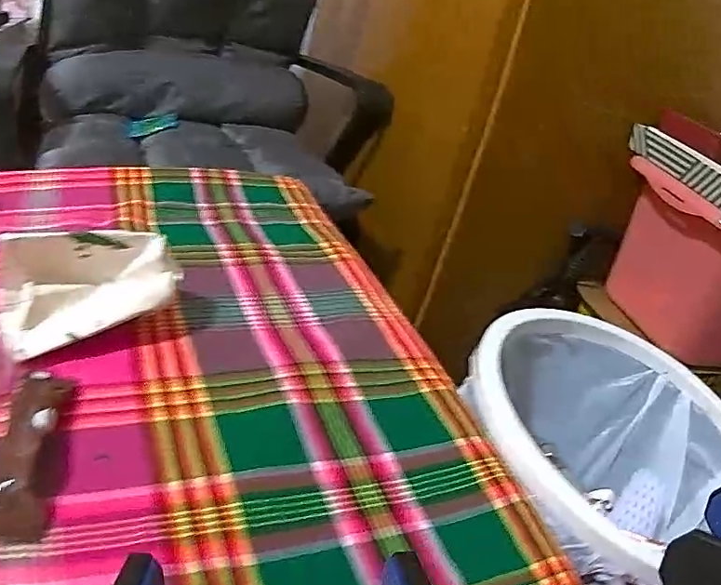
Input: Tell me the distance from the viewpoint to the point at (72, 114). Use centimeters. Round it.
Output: 74cm
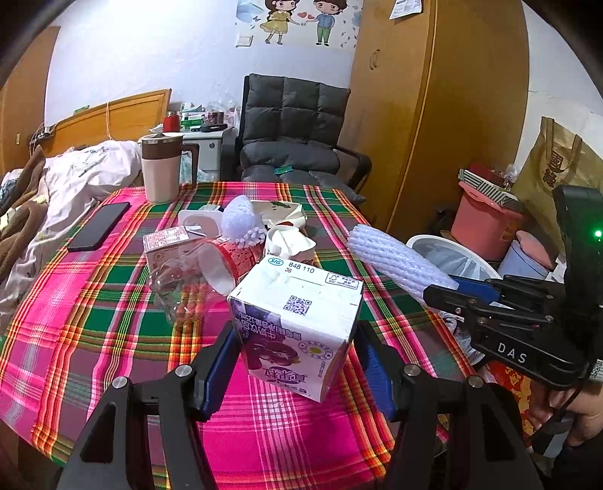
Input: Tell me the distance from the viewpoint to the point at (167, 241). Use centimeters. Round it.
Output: 21cm
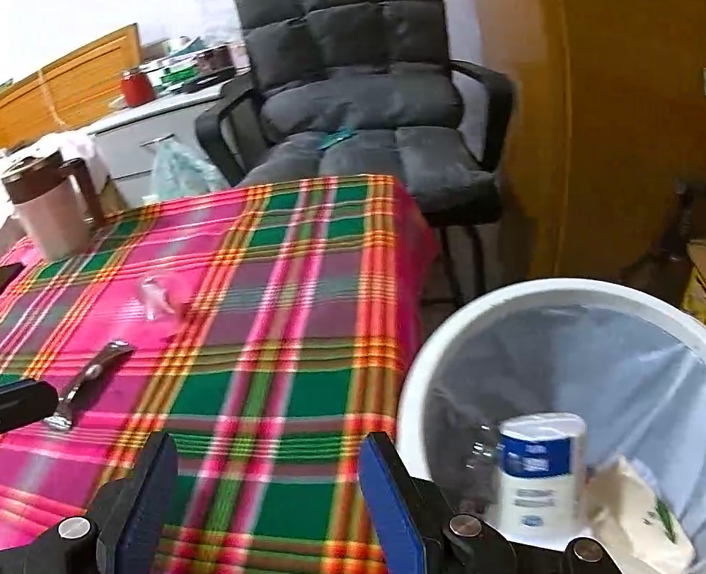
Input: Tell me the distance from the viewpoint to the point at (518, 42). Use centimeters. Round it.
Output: 59cm
